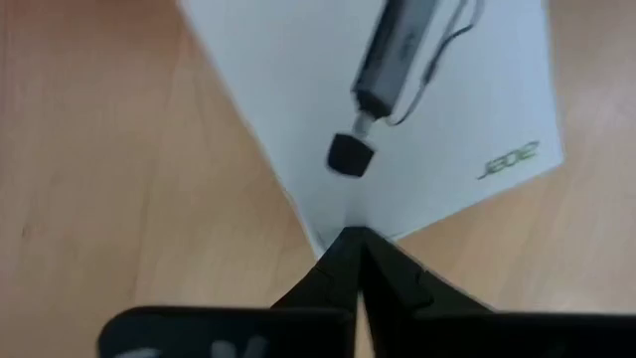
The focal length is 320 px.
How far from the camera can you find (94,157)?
0.100m

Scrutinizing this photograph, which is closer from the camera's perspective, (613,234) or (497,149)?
(497,149)

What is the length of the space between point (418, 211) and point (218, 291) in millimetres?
75

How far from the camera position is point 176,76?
3.80 inches

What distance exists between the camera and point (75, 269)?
107 mm

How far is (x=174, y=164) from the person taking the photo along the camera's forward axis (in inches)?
4.03

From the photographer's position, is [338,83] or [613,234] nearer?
[338,83]

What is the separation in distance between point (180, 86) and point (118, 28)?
23mm

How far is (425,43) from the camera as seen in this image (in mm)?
89

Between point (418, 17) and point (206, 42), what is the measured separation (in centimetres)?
6.0

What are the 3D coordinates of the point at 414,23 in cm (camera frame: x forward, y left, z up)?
(8.7, -2.6, 4.3)

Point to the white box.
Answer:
(328, 239)

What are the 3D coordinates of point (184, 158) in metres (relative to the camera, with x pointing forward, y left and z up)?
(0.102, 0.043, 0.008)

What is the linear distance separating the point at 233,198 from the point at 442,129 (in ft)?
0.229

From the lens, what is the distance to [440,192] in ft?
0.338

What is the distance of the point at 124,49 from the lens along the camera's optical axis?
0.307 ft

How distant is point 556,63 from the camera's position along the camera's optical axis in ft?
0.346
